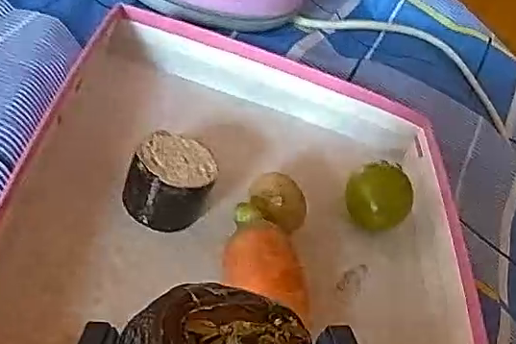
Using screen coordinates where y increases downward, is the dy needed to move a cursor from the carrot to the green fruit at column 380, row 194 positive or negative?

Negative.

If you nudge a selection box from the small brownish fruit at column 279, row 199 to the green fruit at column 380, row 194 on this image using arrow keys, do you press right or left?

Right.

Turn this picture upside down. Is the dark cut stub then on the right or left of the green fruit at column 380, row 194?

Right.

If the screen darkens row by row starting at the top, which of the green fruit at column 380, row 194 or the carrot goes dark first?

The green fruit.

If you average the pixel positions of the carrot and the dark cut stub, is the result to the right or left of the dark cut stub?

Right.

